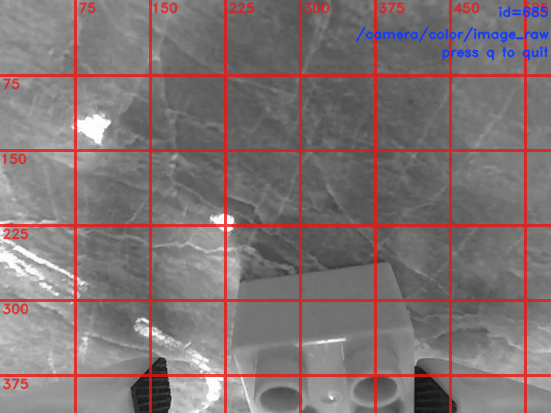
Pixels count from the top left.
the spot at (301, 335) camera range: 71 mm.
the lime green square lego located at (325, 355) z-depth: 71 mm.
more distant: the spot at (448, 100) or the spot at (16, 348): The spot at (16, 348).
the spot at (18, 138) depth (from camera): 73 mm.
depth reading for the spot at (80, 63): 67 mm.
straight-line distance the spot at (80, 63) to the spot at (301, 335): 57 mm.
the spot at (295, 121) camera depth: 72 mm.
